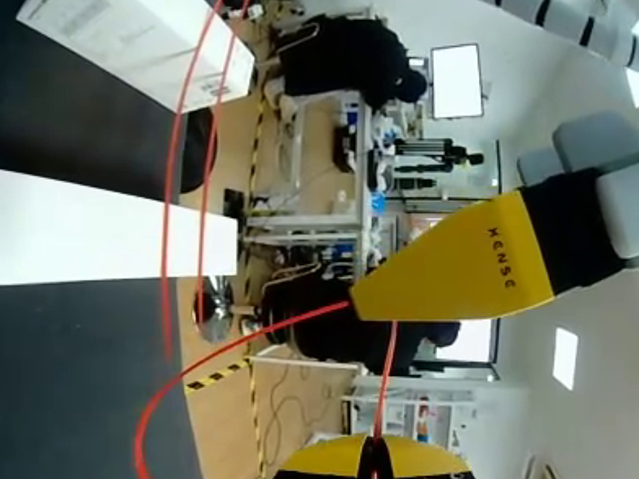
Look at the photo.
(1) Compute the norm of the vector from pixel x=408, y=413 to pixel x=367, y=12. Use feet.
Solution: roughly 14.4 feet
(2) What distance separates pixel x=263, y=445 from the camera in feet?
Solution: Pixel x=263, y=445 sits about 6.7 feet away.
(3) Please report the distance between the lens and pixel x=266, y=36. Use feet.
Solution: It's about 6.9 feet away.
